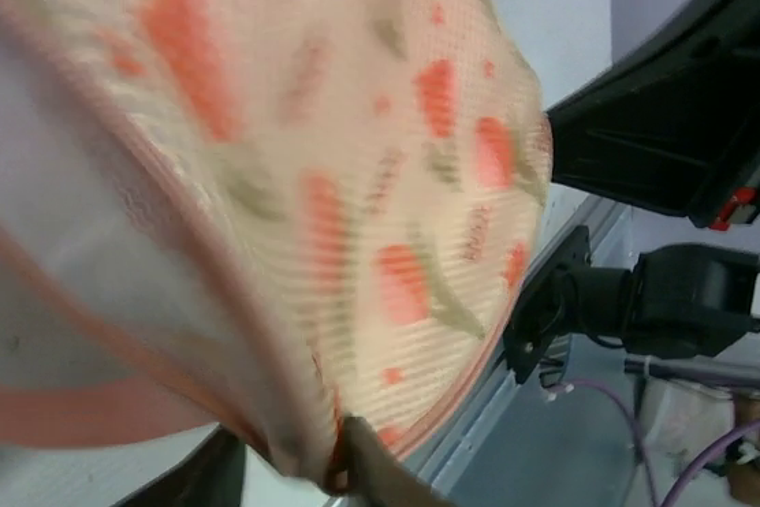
Is the gap between the fingertips and the bag seen at (403, 201) smaller than 5 cm? Reply YES or NO. Answer: NO
